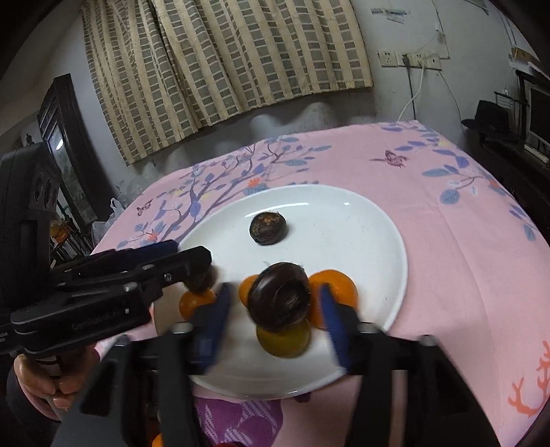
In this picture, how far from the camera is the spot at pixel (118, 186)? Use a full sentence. The range from the camera to the spot at pixel (118, 186) is 128.2 cm.
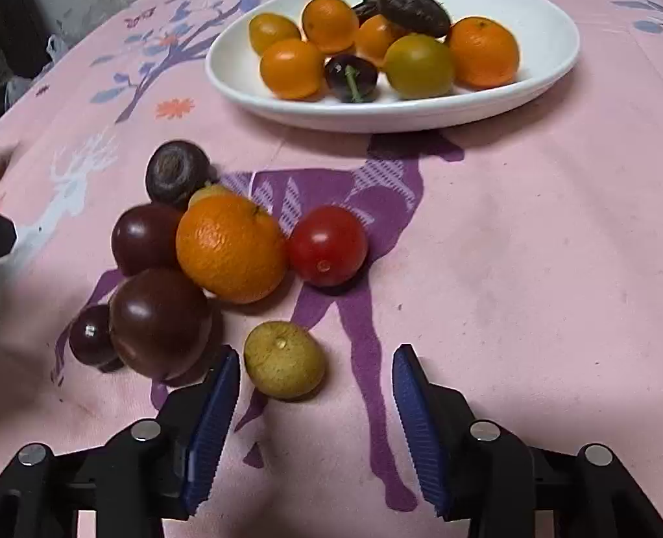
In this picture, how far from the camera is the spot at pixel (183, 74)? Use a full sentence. The range from the camera to the spot at pixel (183, 74) is 30.6 cm.
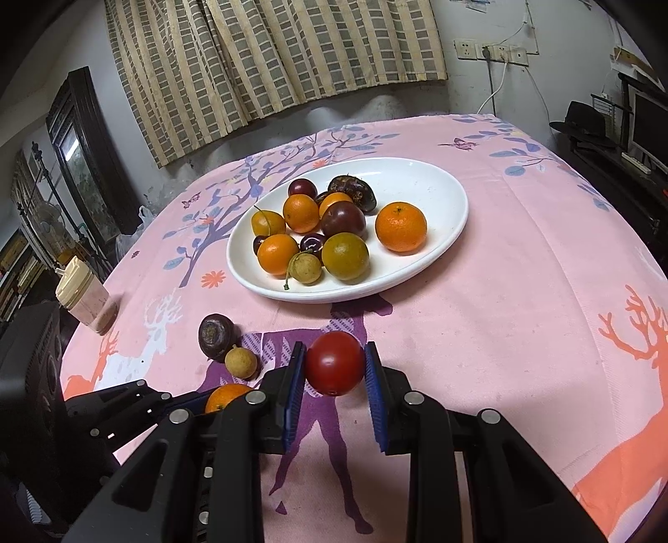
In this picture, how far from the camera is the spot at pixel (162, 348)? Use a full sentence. The range from the camera to the spot at pixel (162, 348) is 22.9 cm.
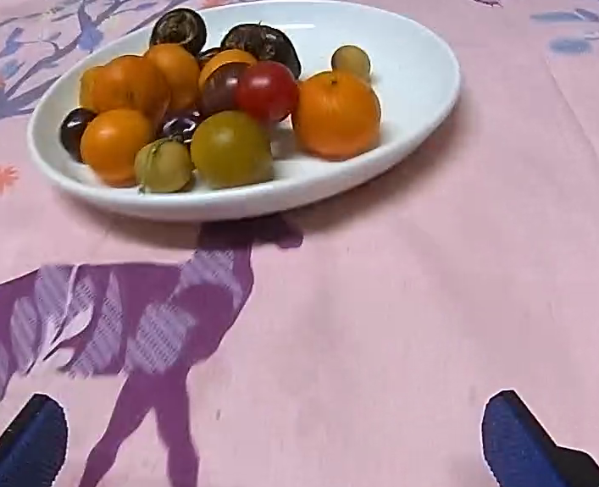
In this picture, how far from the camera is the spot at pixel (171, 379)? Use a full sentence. The range from the camera to the spot at pixel (171, 379) is 18.4 cm.
